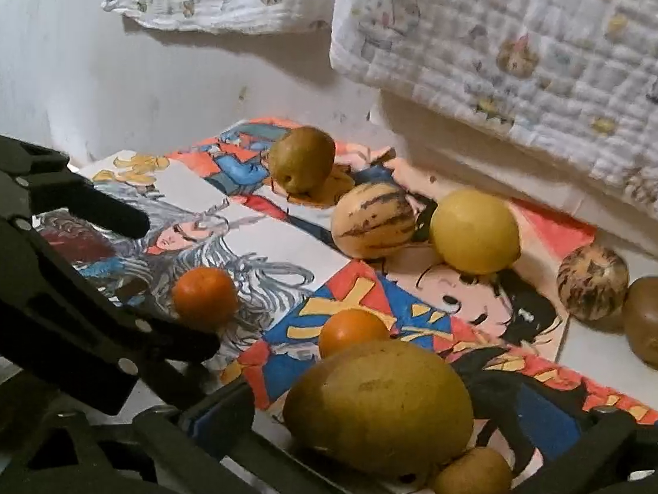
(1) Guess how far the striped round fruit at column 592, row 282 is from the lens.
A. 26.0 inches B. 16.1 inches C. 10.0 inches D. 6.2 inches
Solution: C
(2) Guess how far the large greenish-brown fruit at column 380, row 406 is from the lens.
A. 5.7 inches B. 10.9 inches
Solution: A
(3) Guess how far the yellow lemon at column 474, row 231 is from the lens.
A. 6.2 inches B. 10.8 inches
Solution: B
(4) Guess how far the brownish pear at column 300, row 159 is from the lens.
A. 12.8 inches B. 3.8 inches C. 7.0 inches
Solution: A
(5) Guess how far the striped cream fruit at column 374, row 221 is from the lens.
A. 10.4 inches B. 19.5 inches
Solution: A
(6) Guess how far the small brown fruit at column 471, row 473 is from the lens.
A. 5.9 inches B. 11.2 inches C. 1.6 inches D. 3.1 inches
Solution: A
